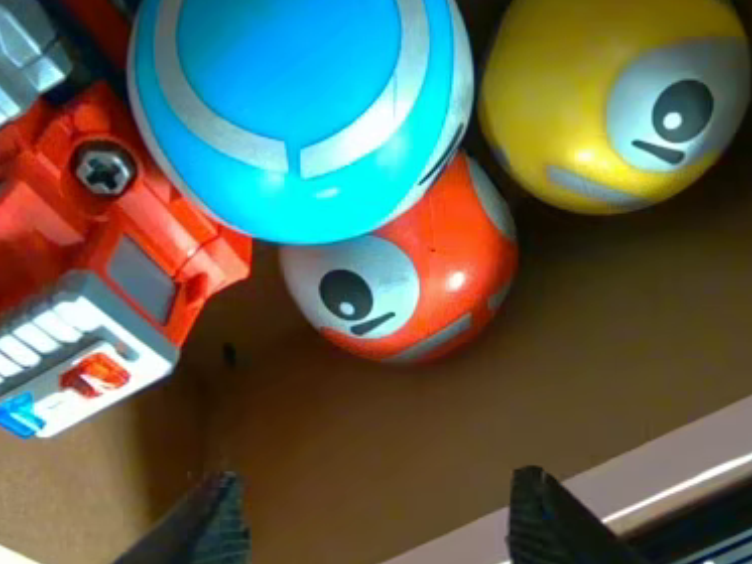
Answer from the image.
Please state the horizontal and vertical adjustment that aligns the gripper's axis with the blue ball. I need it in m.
left by 0.011 m, then up by 0.056 m
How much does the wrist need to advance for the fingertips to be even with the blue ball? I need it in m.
about 0.026 m
